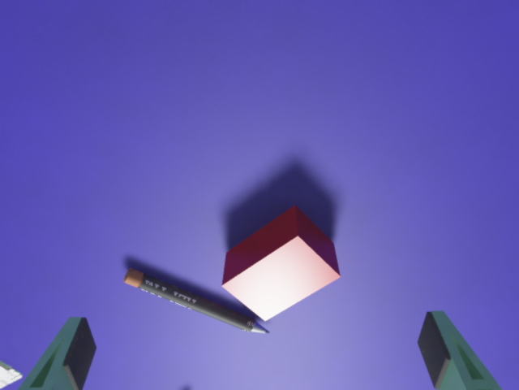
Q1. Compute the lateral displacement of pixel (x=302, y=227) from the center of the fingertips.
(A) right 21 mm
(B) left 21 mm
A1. (A) right 21 mm

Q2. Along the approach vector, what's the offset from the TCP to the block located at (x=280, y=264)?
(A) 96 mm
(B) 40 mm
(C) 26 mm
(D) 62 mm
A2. (D) 62 mm

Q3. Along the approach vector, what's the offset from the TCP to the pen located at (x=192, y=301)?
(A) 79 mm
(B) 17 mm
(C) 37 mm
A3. (A) 79 mm

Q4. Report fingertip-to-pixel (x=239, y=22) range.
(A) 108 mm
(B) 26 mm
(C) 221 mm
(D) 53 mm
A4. (A) 108 mm

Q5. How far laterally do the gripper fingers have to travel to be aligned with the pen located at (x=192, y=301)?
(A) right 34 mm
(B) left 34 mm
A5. (B) left 34 mm

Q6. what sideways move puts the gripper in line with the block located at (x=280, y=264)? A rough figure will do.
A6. right 11 mm

